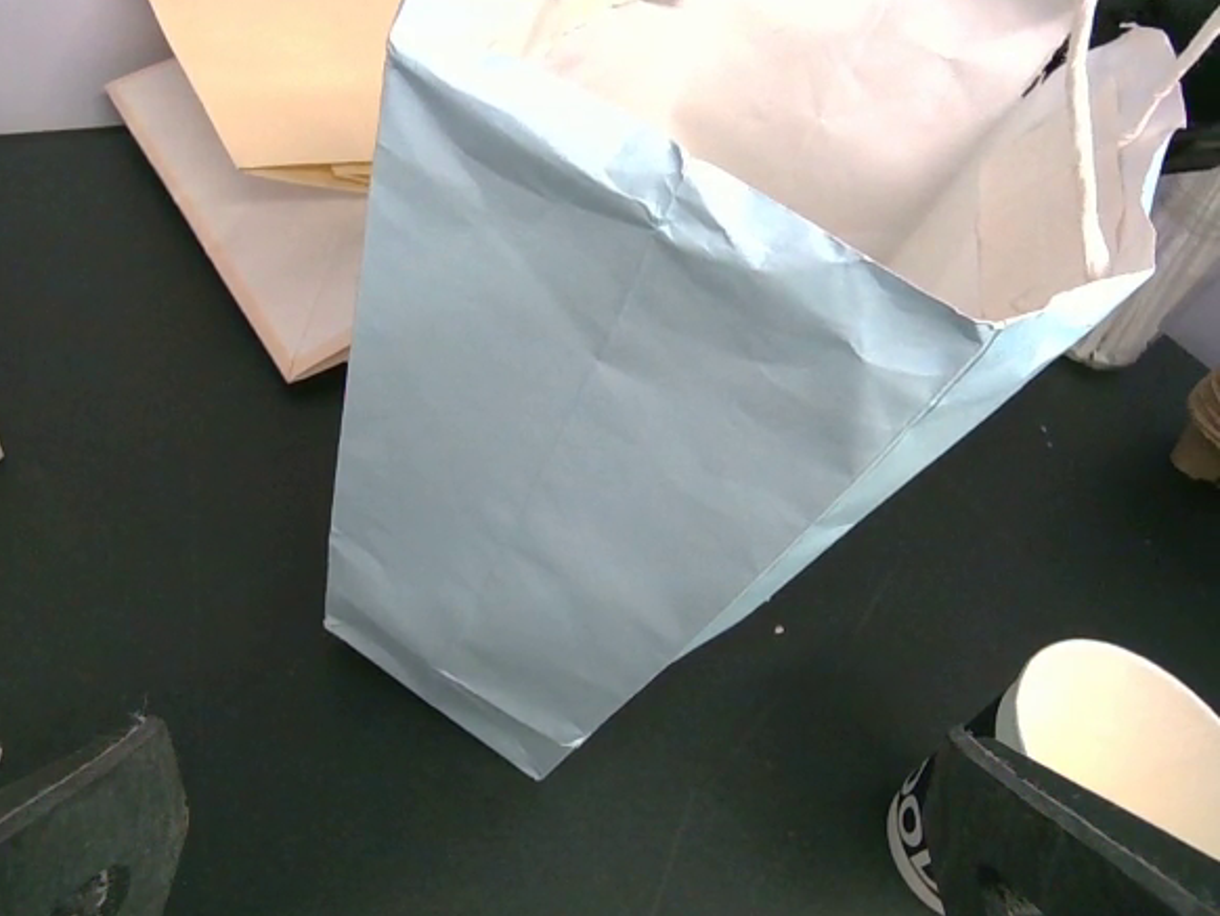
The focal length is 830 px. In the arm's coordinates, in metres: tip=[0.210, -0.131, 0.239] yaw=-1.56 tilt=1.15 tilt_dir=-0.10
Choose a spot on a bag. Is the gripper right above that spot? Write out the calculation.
Bag: pixel (720, 248)
Spot straight below the gripper: below the picture
Error right in the picture ≈ 0.021 m
Error up in the picture ≈ 0.081 m
Picture right, in the arm's axes = (cos(yaw), sin(yaw)) = (cos(-1.56), sin(-1.56)) = (0.011, -1.000)
Picture up, in the arm's axes = (-sin(yaw), cos(yaw)) = (1.000, 0.011)
Move = error right × picture right + error up × picture up = 0.021 × (0.011, -1.000) + 0.081 × (1.000, 0.011) = (0.081, -0.020) m
Goal = tip + move = (0.210, -0.131) + (0.081, -0.020) = (0.291, -0.151) m
Distance to move = √(0.081² + (-0.020)²) = 0.083 m
Lined up (within 0.02 m)? 0.083 ≥ 0.02, so no
